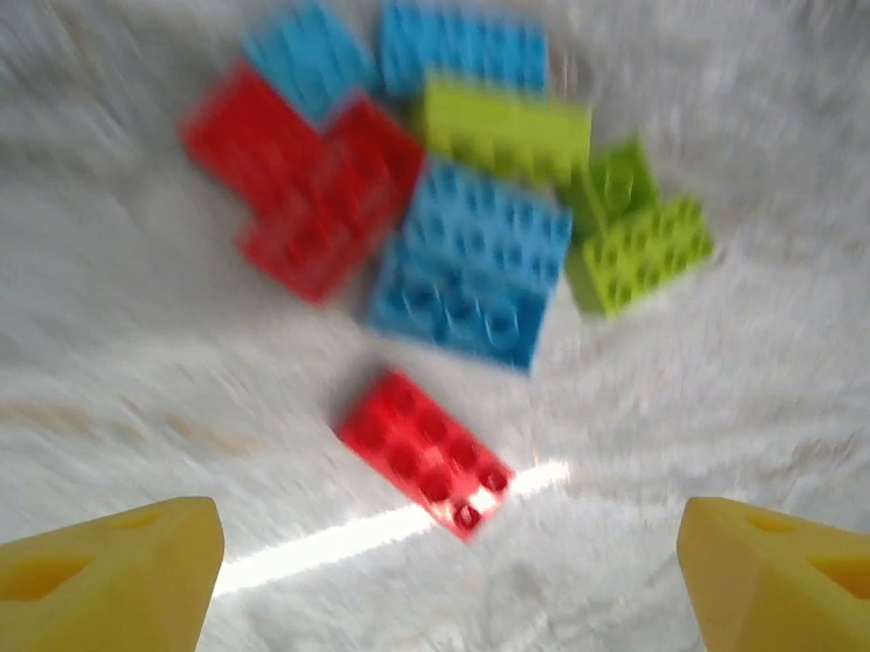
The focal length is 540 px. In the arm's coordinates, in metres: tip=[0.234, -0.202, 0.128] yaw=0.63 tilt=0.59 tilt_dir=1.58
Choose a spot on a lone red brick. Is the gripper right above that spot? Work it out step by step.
Lone red brick: pixel (424, 453)
Where the gripper would land: (348, 435)
Offset right in the picture ≈ 0.026 m
Offset up in the picture ≈ -0.008 m
Picture right, in the arm's axes = (cos(yaw), sin(yaw)) = (cos(0.63), sin(0.63)) = (0.808, 0.589)
Picture up, in the arm's axes = (-sin(yaw), cos(yaw)) = (-0.589, 0.808)
Move = offset right × picture right + offset up × picture up = 0.026 × (0.808, 0.589) + (-0.008) × (-0.589, 0.808) = (0.026, 0.009) m
Target = tip + move = (0.234, -0.202) + (0.026, 0.009) = (0.260, -0.193) m
Length of the move = √(0.026² + 0.009²) = 0.028 m
Lined up (within 0.02 m)? 0.028 ≥ 0.02, so no
